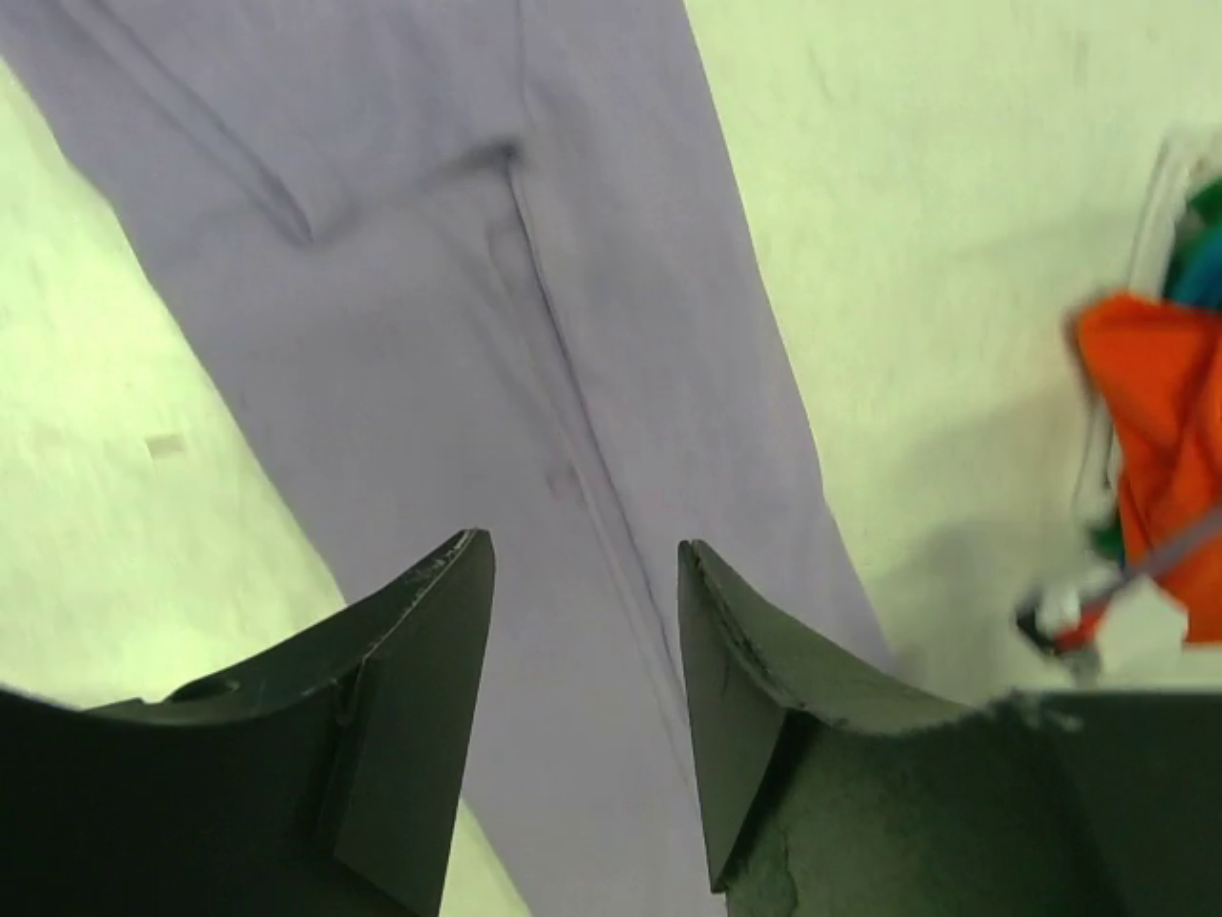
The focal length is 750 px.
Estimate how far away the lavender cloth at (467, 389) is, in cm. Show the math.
Actual size ≈ 23.1 cm
Edge pixels: (288, 501), (744, 218)
Apparent size = √((744 - 288)² + (501 - 218)²) = 537 px
Depth = focal length · actual size / apparent size = 750 · 23.1 / 537 = 32.3 cm
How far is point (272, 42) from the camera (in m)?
0.266
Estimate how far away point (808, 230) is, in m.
0.354
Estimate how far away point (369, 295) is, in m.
0.293
